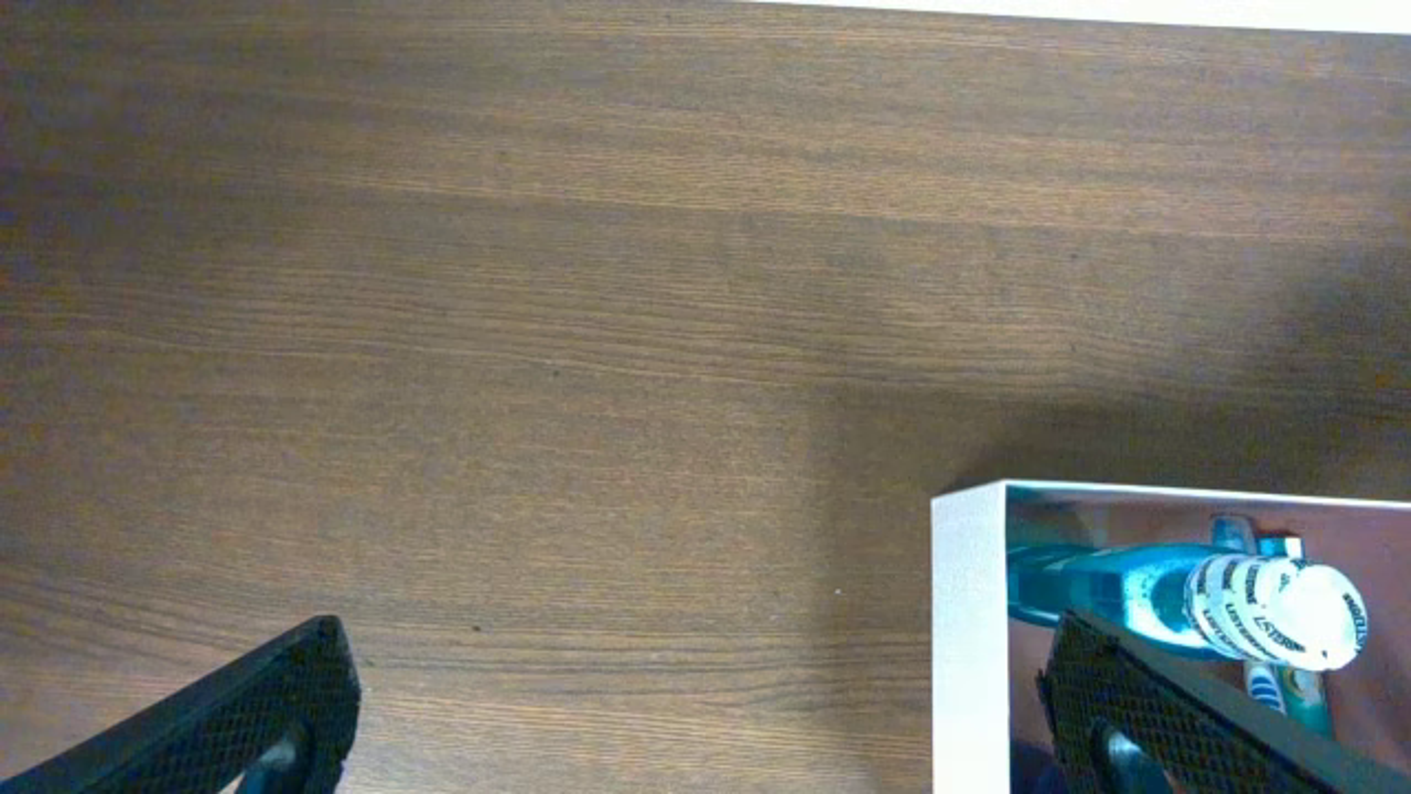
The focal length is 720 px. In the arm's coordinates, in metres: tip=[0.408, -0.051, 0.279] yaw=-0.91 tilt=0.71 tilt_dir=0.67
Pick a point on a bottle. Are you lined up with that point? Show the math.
Bottle: at (1222, 605)
Going straight down, the gripper lands at: (707, 601)
Error right in the image ≈ 0.163 m
Error up in the image ≈ 0.003 m
Image right, in the arm's axes = (cos(yaw), sin(yaw)) = (cos(-0.91), sin(-0.91)) = (0.614, -0.790)
Image up, in the arm's axes = (-sin(yaw), cos(yaw)) = (0.790, 0.614)
Move = error right × image right + error up × image up = 0.163 × (0.614, -0.790) + 0.003 × (0.790, 0.614) = (0.102, -0.127) m
Target = tip + move = (0.408, -0.051) + (0.102, -0.127) = (0.510, -0.178) m
Distance to move = √(0.102² + (-0.127)²) = 0.163 m
Lined up (within 0.02 m)? 0.163 ≥ 0.02, so no
